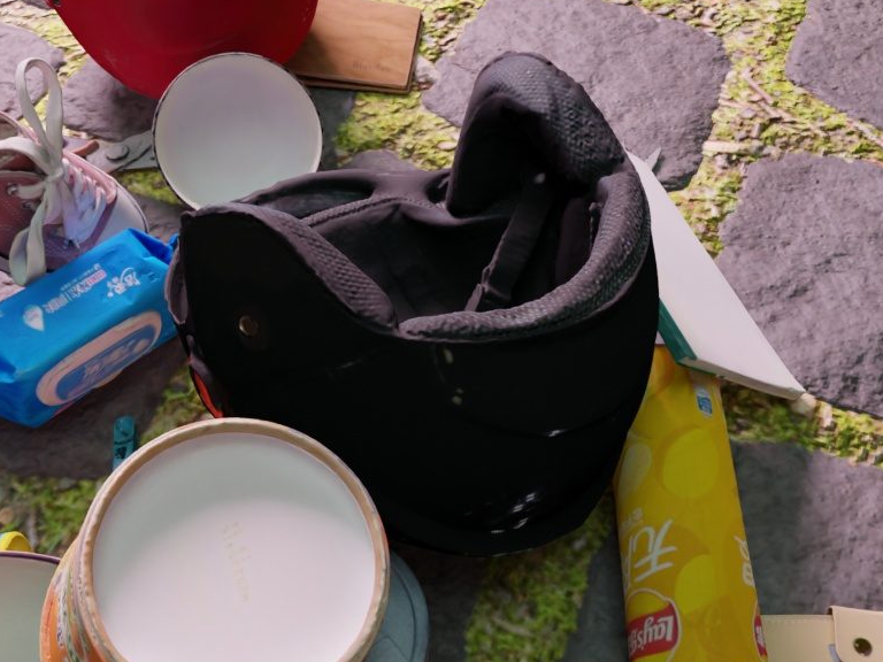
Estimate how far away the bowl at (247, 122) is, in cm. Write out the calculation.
Endpoints: (152, 130), (322, 130)
Real size ≈ 12.1 cm
Size in pixels = 322 − 152 = 170 px
Focal length ≈ 1050 px
Depth = focal length × real size / size in pixels = 1050 × 12.1 / 170 = 74.7 cm
